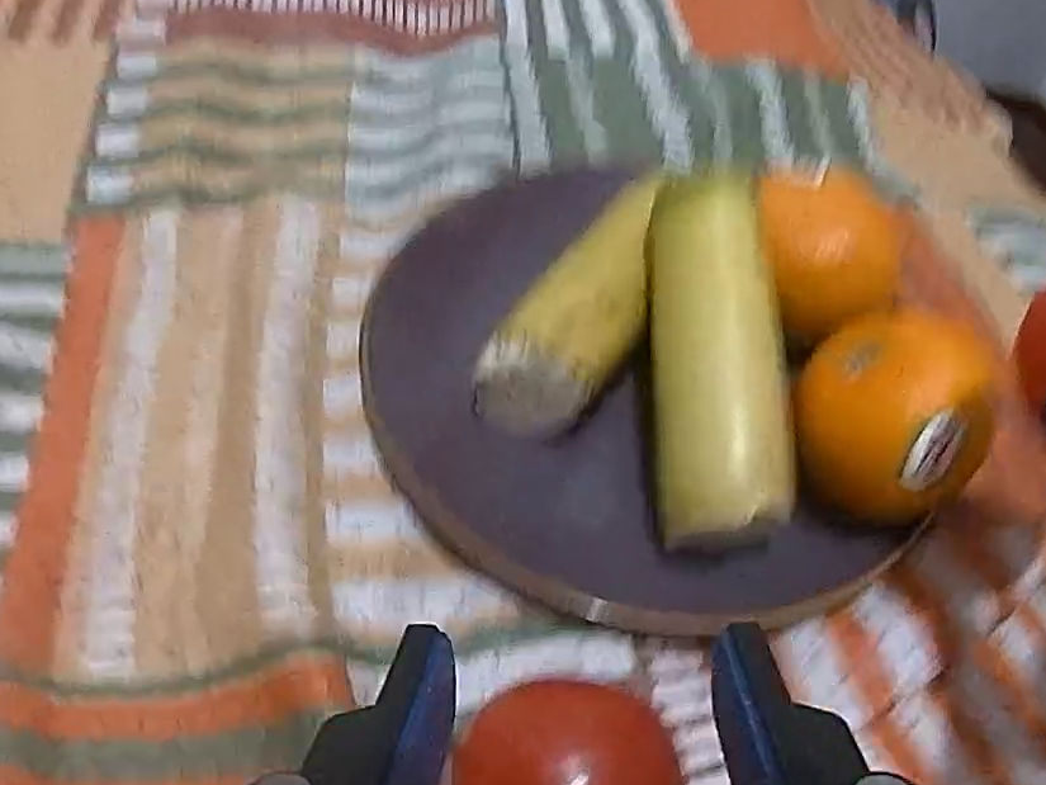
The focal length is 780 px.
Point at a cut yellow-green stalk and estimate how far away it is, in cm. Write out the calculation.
Position in the image: (718, 354)
Opposite edges: (651, 364), (783, 357)
Size in pixels = sqrt((783 - 651)^2 + (364 - 357)^2) = 132 px
Real size ≈ 3.6 cm
Distance = focal length * real size / size in pixels = 780 * 3.6 / 132 = 21.3 cm
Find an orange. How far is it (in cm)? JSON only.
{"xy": [894, 405], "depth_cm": 19.4}
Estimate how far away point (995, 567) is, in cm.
20.1
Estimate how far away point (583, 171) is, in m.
0.291
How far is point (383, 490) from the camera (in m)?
0.212
